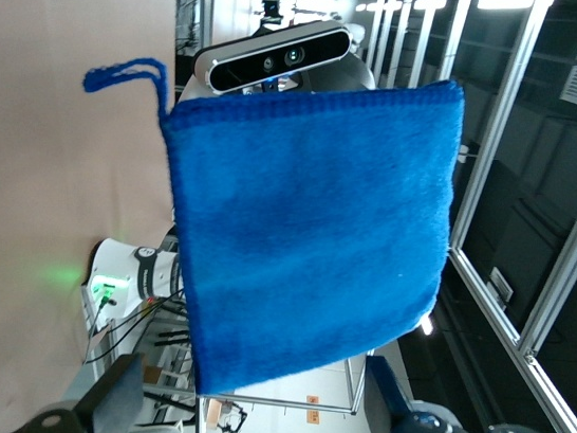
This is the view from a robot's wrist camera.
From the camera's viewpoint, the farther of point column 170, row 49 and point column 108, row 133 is point column 170, row 49.
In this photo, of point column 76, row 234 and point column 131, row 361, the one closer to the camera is point column 131, row 361.
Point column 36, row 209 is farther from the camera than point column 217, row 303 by 55 centimeters.
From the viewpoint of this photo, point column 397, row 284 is 17 centimeters away.
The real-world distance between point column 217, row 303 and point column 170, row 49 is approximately 138 centimeters.
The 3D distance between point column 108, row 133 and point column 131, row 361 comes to 91 centimeters.
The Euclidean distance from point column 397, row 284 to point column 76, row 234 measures 83 centimeters.
